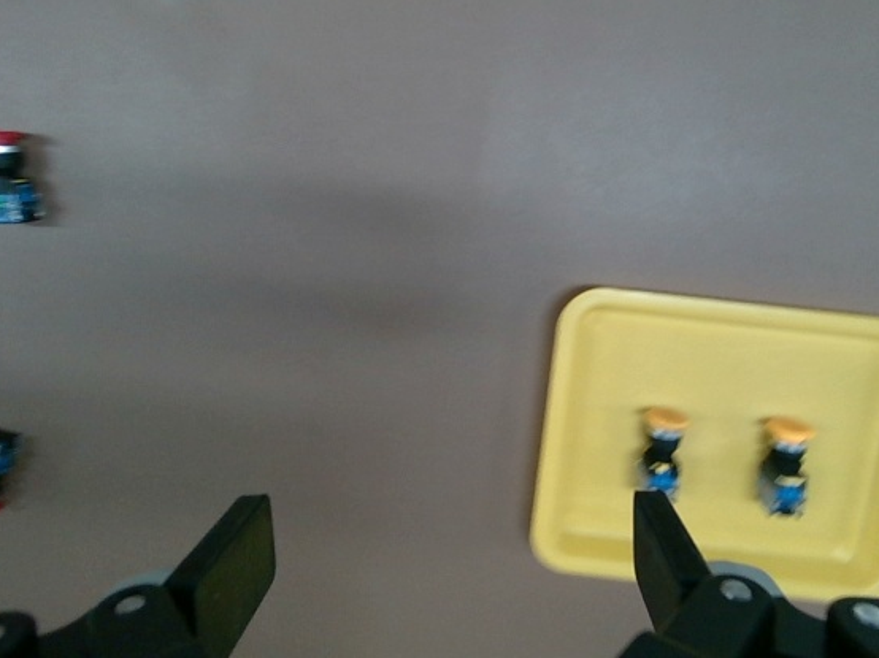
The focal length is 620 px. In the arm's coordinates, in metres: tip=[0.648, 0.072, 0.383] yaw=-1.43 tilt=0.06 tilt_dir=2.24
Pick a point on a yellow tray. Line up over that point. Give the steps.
Yellow tray: at (732, 363)
Going straight down, the gripper lands at: (499, 284)
Error right in the image ~ 0.208 m
Error up in the image ~ -0.074 m
Image right, in the arm's axes = (cos(yaw), sin(yaw)) = (cos(-1.43), sin(-1.43)) = (0.140, -0.990)
Image up, in the arm's axes = (-sin(yaw), cos(yaw)) = (0.990, 0.140)
Move = error right * image right + error up * image up = 0.208 * (0.140, -0.990) + (-0.074) * (0.990, 0.140) = (-0.044, -0.216) m
Target = tip + move = (0.648, 0.072) + (-0.044, -0.216) = (0.604, -0.144) m
Length of the move = sqrt((-0.044)**2 + (-0.216)**2) = 0.220 m
Lined up already (within 0.02 m)? 0.220 >= 0.02, so no
